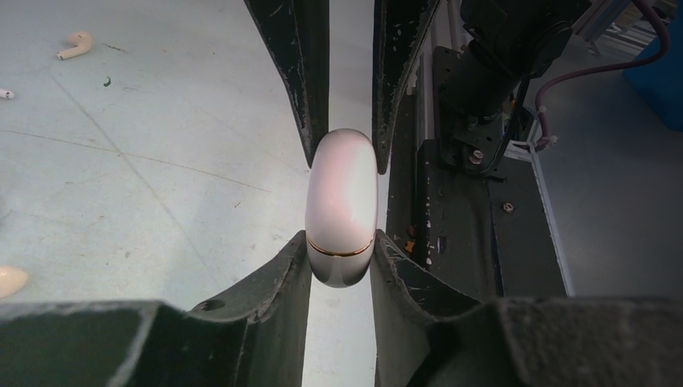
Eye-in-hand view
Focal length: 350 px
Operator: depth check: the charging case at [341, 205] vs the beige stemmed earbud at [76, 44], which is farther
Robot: the beige stemmed earbud
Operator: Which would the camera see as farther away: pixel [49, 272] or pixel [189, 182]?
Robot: pixel [189, 182]
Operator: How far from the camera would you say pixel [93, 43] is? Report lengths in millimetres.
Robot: 308 millimetres
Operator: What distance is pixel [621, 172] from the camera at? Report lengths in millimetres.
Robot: 392 millimetres
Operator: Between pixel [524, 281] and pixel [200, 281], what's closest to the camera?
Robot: pixel [200, 281]
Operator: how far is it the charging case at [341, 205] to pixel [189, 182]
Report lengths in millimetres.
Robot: 189 millimetres
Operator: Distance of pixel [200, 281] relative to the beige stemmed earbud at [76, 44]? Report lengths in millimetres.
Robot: 247 millimetres
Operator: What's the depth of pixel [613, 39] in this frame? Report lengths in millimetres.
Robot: 610 millimetres
